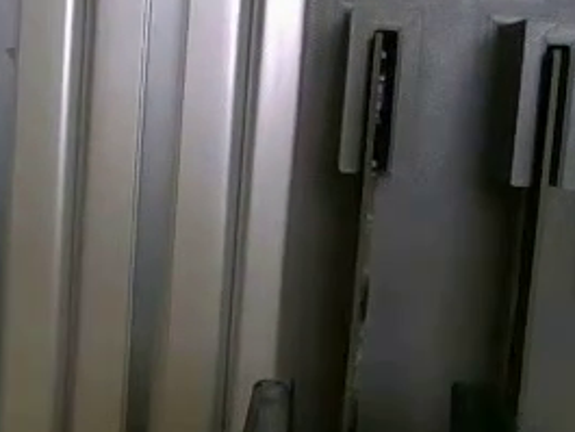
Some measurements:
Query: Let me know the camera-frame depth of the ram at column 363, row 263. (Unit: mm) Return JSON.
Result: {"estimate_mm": 194}
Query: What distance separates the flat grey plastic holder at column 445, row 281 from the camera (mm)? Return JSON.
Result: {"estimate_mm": 203}
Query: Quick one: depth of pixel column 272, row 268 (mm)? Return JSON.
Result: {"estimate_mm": 209}
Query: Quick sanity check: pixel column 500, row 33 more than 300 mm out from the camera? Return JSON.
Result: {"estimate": false}
